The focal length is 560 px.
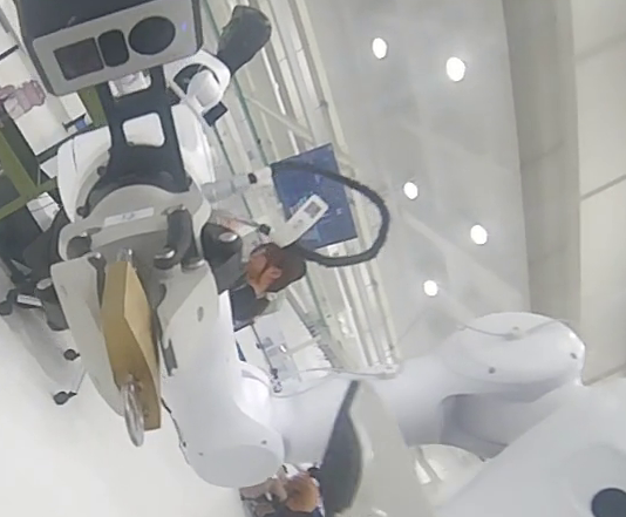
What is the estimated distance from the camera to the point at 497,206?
5327 mm

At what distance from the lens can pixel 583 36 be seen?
168.71 inches

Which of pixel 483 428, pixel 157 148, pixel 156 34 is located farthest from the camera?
pixel 483 428

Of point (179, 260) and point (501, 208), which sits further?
point (501, 208)

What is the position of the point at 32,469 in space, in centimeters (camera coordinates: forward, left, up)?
(168.3, 93.5, -70.4)

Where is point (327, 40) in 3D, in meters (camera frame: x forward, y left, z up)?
(5.498, -0.087, 1.858)

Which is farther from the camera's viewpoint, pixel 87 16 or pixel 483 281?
pixel 483 281

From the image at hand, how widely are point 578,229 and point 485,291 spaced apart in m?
1.081

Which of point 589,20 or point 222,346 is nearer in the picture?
point 222,346

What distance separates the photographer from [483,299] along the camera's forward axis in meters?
5.745

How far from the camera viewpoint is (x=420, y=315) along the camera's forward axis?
5.781 metres

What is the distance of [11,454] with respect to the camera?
1590 millimetres

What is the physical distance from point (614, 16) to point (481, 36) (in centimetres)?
81.0

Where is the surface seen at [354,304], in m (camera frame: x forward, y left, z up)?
(5.431, -0.372, -0.418)

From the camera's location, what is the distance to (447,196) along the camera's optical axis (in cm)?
555.2

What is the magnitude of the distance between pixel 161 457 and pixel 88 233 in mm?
3469

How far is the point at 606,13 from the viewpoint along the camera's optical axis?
4275 mm

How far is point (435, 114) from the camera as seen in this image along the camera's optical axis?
17.308 ft

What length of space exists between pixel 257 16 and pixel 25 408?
5.983 feet

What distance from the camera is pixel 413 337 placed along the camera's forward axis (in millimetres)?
5688

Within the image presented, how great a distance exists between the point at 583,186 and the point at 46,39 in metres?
4.943

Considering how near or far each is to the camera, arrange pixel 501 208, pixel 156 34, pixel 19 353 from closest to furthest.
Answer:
pixel 156 34 < pixel 19 353 < pixel 501 208

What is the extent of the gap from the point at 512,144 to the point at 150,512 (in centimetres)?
392.7
